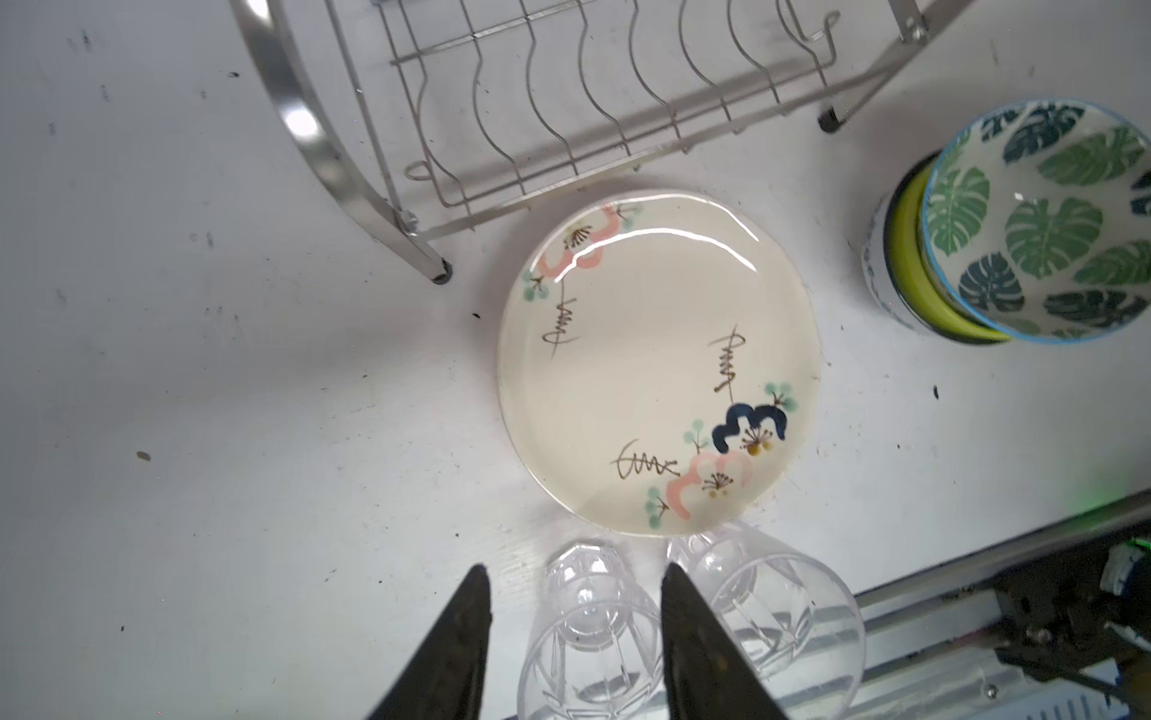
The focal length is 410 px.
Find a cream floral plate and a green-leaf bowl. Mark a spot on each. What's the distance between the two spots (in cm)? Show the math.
Cream floral plate: at (657, 363), depth ≈ 26.2 cm
Green-leaf bowl: at (1037, 198), depth ≈ 24.6 cm
Gap in the image plane ≈ 24.8 cm
Depth gap = 26.2 − 24.6 = 1.6 cm
Distance = √(gap in the image plane² + depth gap²) = √(24.8² + 1.6²) = 24.9 cm
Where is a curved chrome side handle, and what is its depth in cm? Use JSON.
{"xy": [293, 106], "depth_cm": 14.1}
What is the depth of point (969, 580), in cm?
29.4
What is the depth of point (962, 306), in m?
0.22
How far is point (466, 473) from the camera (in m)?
0.28
